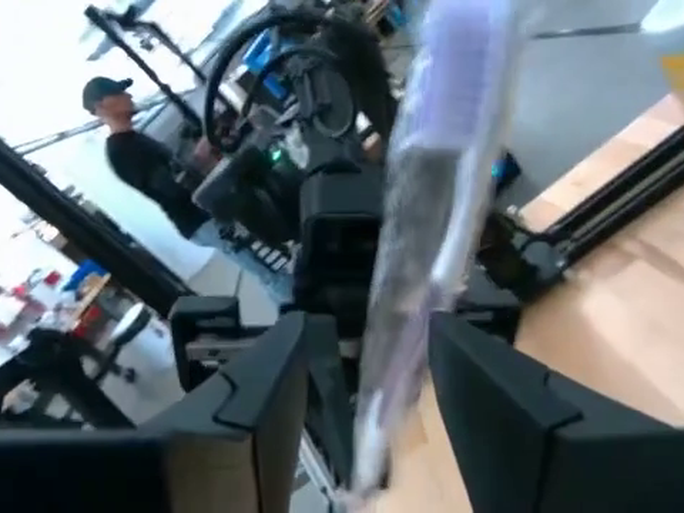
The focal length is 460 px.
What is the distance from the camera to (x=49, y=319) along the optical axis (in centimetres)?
408.1

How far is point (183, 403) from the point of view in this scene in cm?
6.2

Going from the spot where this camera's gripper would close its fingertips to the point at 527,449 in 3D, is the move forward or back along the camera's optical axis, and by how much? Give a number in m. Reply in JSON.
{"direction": "back", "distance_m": 0.044}

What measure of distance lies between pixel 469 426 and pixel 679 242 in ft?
1.828

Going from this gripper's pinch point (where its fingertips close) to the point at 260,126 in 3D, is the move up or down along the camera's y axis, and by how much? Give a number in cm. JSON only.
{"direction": "up", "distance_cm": 9.7}

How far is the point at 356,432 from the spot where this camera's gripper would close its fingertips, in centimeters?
7.7

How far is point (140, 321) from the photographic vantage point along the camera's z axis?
13.609 feet

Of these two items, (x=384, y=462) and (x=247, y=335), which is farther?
(x=247, y=335)

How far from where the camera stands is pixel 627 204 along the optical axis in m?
0.589

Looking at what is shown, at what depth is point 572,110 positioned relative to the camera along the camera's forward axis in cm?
264.2

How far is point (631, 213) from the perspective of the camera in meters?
0.585

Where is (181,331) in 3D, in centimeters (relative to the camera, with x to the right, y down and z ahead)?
(-8.3, 3.9, 23.7)

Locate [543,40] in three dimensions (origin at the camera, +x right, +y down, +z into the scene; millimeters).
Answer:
(1599, -1716, 3676)

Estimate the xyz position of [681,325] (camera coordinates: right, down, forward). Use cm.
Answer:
(32.6, 6.6, 45.0)

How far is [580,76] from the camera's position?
9.355ft

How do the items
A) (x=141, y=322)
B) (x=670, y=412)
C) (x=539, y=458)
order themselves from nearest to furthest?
(x=539, y=458) → (x=670, y=412) → (x=141, y=322)

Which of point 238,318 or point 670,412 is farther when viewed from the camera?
point 670,412

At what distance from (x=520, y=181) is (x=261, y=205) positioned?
2.470m

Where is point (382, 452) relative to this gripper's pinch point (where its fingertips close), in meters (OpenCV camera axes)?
(0.006, 0.051, 0.052)

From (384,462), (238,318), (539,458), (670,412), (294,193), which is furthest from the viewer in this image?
(670,412)

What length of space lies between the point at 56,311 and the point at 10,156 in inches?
171.63

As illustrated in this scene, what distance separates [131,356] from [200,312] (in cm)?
450.0

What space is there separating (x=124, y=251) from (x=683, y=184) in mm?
690

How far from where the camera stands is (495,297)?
0.254 metres

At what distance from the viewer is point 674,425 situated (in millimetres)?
396

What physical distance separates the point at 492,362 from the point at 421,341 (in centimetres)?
5.1

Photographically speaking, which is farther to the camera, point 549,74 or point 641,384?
point 549,74
